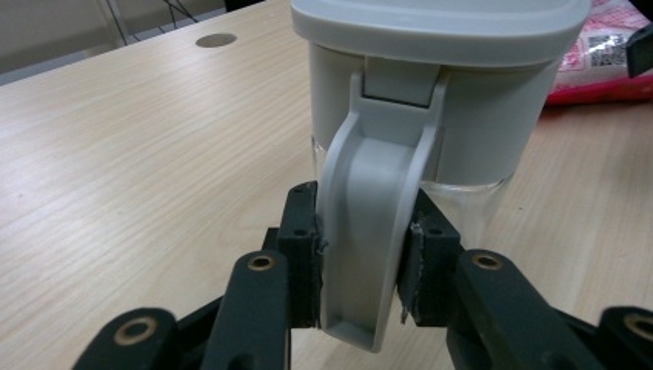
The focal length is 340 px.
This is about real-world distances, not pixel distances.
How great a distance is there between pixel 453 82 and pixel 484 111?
0.044 ft

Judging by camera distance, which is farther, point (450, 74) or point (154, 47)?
point (154, 47)

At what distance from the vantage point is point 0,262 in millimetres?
169

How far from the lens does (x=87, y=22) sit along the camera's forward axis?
4.430ft

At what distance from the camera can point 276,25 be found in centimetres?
44.0

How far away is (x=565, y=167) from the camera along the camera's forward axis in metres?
0.21

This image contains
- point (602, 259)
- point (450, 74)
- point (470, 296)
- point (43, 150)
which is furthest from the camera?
point (43, 150)

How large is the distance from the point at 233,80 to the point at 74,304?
0.751ft

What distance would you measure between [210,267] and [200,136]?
120 mm

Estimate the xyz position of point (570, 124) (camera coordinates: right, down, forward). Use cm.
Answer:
(18.0, -4.5, 24.4)

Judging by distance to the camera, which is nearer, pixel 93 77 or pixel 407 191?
pixel 407 191

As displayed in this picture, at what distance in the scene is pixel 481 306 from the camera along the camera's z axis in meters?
0.06

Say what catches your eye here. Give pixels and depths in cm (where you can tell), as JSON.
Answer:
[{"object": "grey lid", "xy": [439, 19]}, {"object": "curved grey latch handle", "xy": [370, 232], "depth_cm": 7.9}]

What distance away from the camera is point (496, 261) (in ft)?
0.23

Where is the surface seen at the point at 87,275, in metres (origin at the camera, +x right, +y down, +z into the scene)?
(-0.117, 0.044, 0.162)

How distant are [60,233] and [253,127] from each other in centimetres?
13.6

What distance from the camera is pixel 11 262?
16.8cm

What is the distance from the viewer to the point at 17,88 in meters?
0.33
